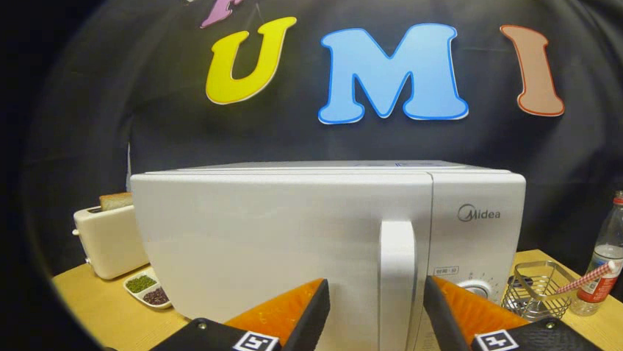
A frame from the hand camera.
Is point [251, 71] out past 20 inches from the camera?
yes
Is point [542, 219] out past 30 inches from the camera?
no
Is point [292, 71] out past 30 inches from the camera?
no
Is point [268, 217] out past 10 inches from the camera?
no
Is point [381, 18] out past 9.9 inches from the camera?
yes
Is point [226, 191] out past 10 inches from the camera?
no
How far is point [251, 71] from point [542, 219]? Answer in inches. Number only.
33.6
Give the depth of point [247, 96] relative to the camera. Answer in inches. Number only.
24.1
